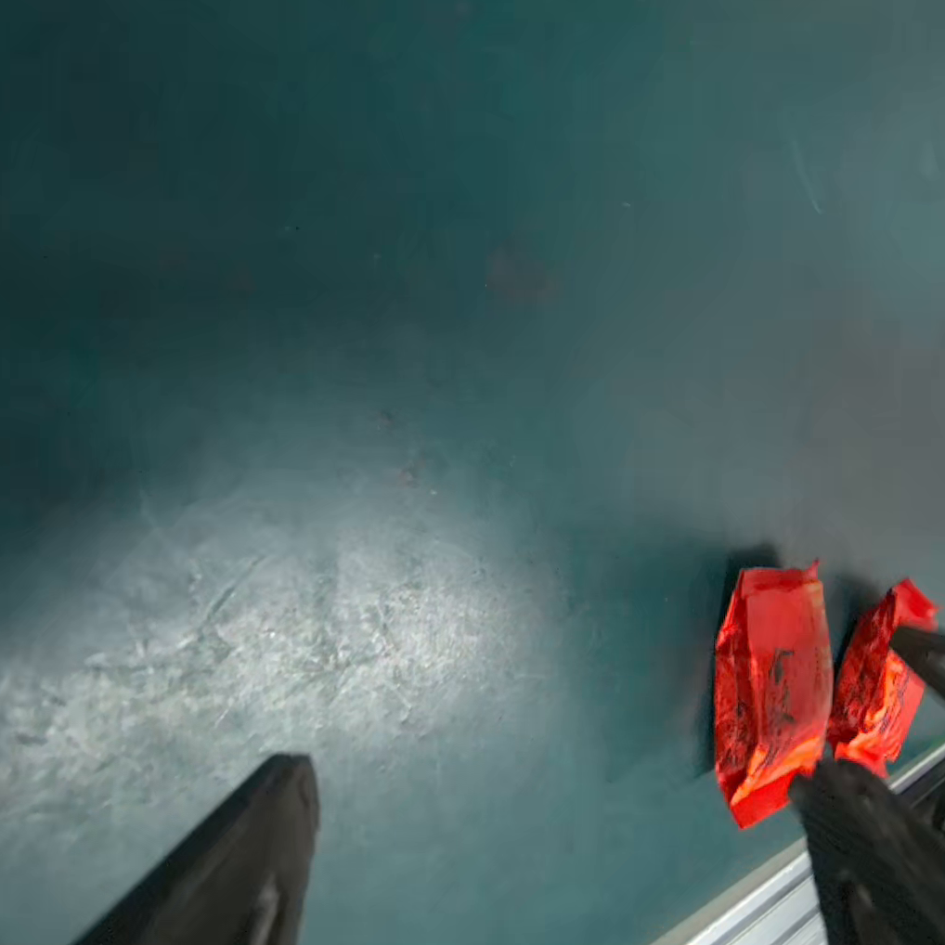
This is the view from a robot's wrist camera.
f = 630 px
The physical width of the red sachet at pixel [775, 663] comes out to 5.1cm.
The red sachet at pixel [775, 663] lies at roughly 25.5cm from the camera.
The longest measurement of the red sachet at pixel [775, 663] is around 9.9cm.
